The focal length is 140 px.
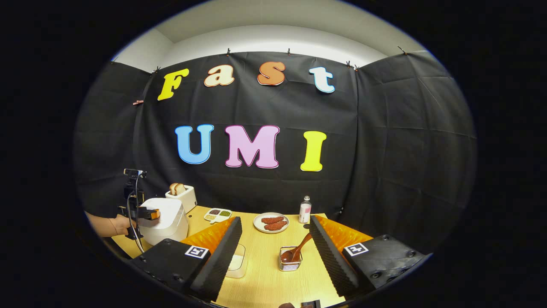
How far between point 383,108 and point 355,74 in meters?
0.50

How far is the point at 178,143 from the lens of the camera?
84.0cm

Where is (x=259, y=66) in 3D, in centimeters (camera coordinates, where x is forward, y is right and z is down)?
(81.8, -11.2, -77.2)

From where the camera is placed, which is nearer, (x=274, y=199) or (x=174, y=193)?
(x=174, y=193)

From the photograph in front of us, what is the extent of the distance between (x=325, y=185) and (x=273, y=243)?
0.61m

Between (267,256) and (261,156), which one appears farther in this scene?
(261,156)

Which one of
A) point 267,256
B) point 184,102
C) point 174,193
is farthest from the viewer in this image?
point 184,102

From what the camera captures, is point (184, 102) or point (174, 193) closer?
point (174, 193)

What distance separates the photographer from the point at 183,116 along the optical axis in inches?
32.07

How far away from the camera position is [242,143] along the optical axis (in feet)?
2.92

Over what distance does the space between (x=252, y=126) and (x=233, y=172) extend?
37.4 centimetres

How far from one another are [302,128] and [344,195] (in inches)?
27.08

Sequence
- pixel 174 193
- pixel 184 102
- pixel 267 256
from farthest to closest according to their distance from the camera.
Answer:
pixel 184 102, pixel 174 193, pixel 267 256

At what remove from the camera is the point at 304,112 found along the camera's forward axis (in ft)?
2.89

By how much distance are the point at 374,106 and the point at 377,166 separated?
1.632 feet

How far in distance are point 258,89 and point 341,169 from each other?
0.90 m

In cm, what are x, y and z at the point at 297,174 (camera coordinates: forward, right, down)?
(92.7, 15.9, 13.4)

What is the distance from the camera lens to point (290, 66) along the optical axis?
32.69 inches

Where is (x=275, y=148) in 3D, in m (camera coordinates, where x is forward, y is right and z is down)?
(0.901, 0.009, -0.067)

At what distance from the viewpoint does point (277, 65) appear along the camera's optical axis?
826 millimetres

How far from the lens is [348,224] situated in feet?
2.83

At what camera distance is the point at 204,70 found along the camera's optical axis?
30.77 inches

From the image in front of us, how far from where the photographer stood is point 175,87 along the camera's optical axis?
2.479 feet
